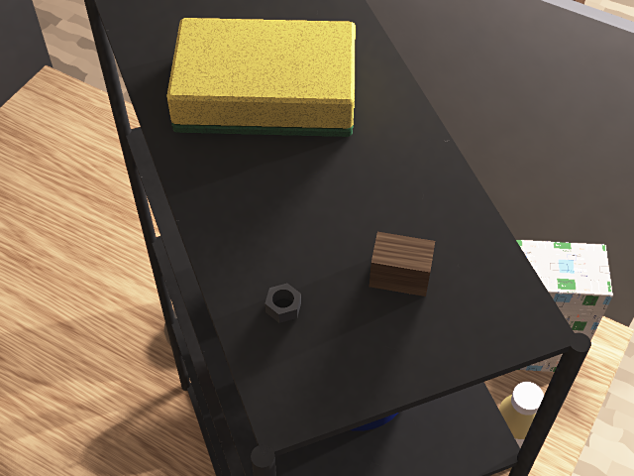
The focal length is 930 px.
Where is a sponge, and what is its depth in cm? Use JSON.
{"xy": [263, 77], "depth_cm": 51.5}
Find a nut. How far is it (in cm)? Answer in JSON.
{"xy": [279, 295], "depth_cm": 46.1}
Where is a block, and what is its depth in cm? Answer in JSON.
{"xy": [401, 264], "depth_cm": 45.0}
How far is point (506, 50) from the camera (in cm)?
128.0
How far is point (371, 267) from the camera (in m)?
0.45
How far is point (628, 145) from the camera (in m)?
1.29
